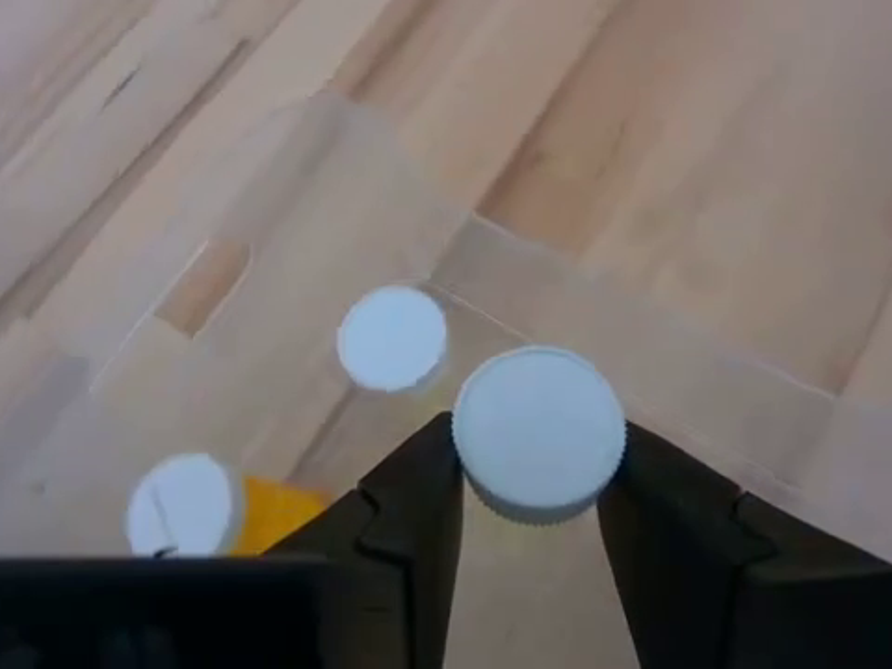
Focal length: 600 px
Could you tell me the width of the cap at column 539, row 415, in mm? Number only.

25

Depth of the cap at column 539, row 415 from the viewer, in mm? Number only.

88

